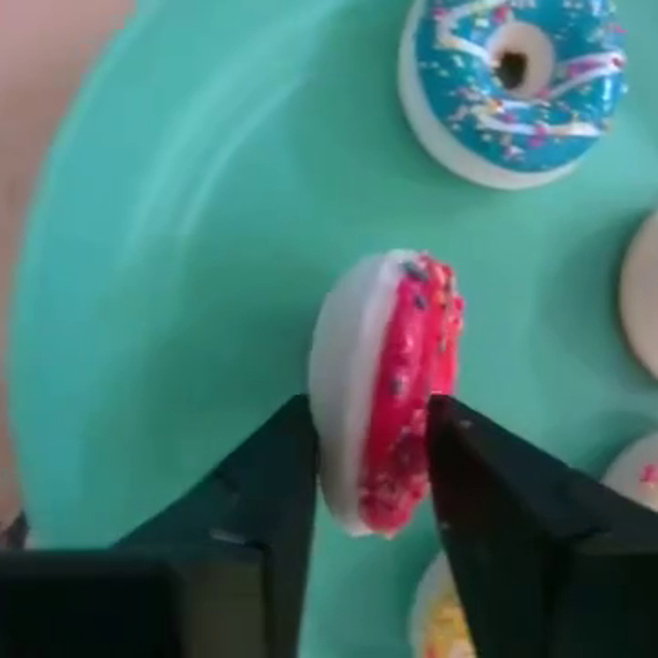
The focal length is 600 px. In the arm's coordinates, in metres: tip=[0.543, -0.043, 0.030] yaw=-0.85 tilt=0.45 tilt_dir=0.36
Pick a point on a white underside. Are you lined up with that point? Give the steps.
White underside: pixel (333, 395)
Spot straight below the gripper: (382, 426)
Gap right in the picture ≈ -0.012 m
Gap up in the picture ≈ 0.006 m
Picture right, in the arm's axes = (cos(yaw), sin(yaw)) = (cos(-0.85), sin(-0.85)) = (0.660, -0.751)
Picture up, in the arm's axes = (-sin(yaw), cos(yaw)) = (0.751, 0.660)
Move = gap right × picture right + gap up × picture up = -0.012 × (0.660, -0.751) + 0.006 × (0.751, 0.660) = (-0.003, 0.013) m
Target = tip + move = (0.543, -0.043) + (-0.003, 0.013) = (0.540, -0.030) m
Length of the move = √((-0.003)² + 0.013²) = 0.013 m
Lined up (within 0.02 m)? 0.013 < 0.02, so yes
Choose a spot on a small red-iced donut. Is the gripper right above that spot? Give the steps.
Small red-iced donut: pixel (386, 384)
Spot straight below the gripper: (382, 426)
Gap right in the picture ≈ -0.004 m
Gap up in the picture ≈ 0.008 m
Picture right, in the arm's axes = (cos(yaw), sin(yaw)) = (cos(-0.85), sin(-0.85)) = (0.660, -0.751)
Picture up, in the arm's axes = (-sin(yaw), cos(yaw)) = (0.751, 0.660)
Move = gap right × picture right + gap up × picture up = -0.004 × (0.660, -0.751) + 0.008 × (0.751, 0.660) = (0.003, 0.008) m
Target = tip + move = (0.543, -0.043) + (0.003, 0.008) = (0.546, -0.035) m
Length of the move = √(0.003² + 0.008²) = 0.009 m
Lined up (within 0.02 m)? 0.009 < 0.02, so yes
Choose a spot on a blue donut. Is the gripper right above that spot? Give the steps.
Blue donut: pixel (512, 75)
Spot straight below the gripper: (382, 426)
Gap right in the picture ≈ 0.027 m
Gap up in the picture ≈ 0.069 m
Picture right, in the arm's axes = (cos(yaw), sin(yaw)) = (cos(-0.85), sin(-0.85)) = (0.660, -0.751)
Picture up, in the arm's axes = (-sin(yaw), cos(yaw)) = (0.751, 0.660)
Move = gap right × picture right + gap up × picture up = 0.027 × (0.660, -0.751) + 0.069 × (0.751, 0.660) = (0.070, 0.025) m
Target = tip + move = (0.543, -0.043) + (0.070, 0.025) = (0.613, -0.018) m
Length of the move = √(0.070² + 0.025²) = 0.074 m
Lined up (within 0.02 m)? 0.074 ≥ 0.02, so no
